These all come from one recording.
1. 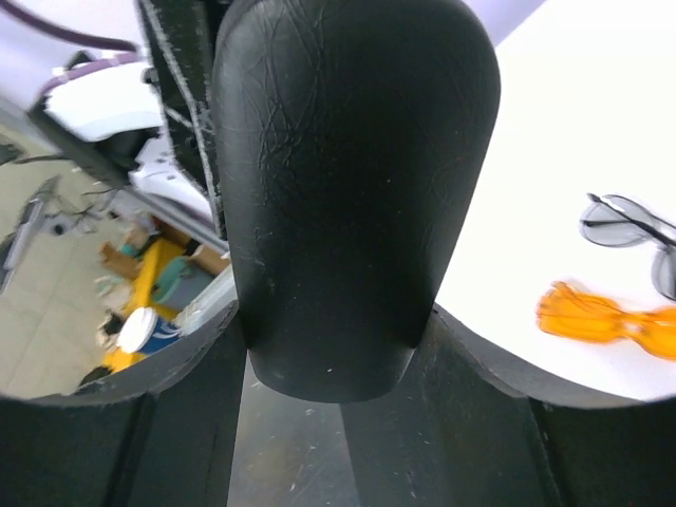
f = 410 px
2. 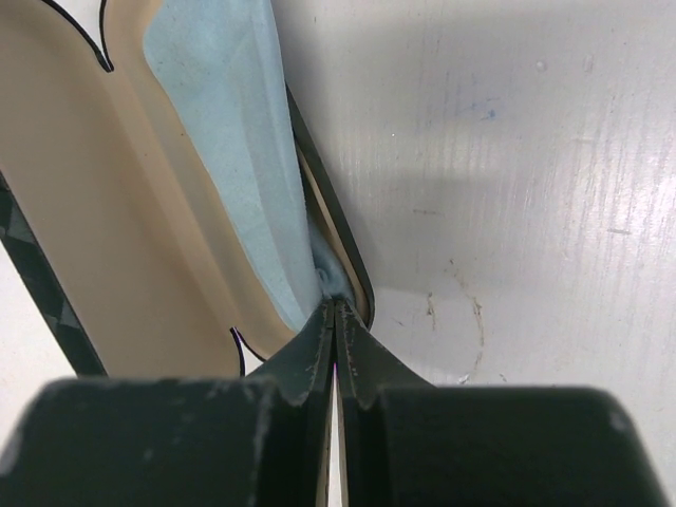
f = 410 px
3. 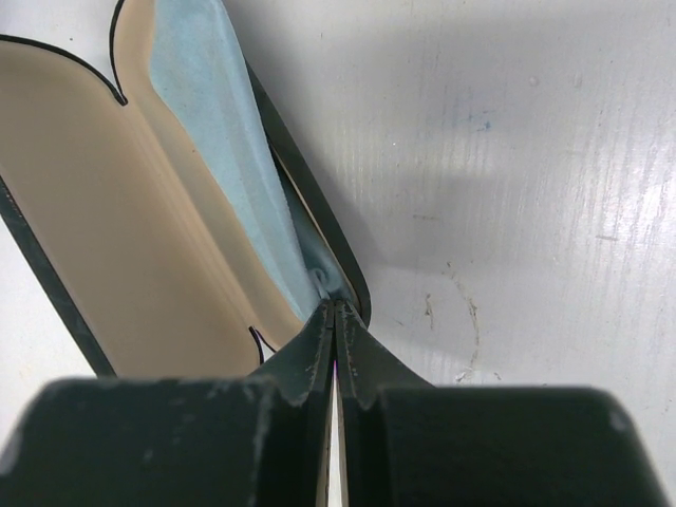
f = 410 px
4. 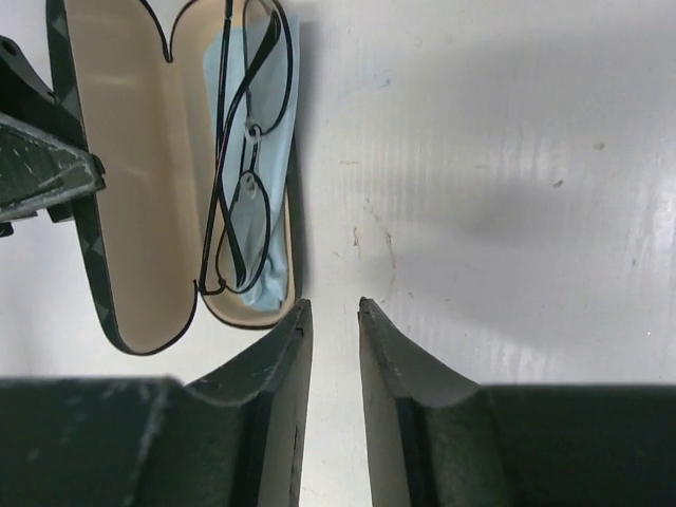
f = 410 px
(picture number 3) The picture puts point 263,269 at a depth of 7 inches.
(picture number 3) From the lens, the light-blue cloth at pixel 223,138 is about 6 inches away.
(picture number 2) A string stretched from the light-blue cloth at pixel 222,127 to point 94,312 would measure 3 inches.
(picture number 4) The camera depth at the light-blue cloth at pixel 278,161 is 7 inches.
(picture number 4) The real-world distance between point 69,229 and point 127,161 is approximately 8 inches.
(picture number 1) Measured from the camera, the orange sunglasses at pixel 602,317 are 14 inches away.
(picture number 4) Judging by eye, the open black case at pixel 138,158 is 7 inches from the camera.
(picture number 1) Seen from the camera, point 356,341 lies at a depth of 5 inches.
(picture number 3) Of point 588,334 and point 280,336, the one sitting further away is point 280,336.
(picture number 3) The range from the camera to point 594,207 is 5 inches.
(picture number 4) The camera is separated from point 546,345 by 6 inches.
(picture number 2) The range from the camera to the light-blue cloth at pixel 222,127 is 6 inches.
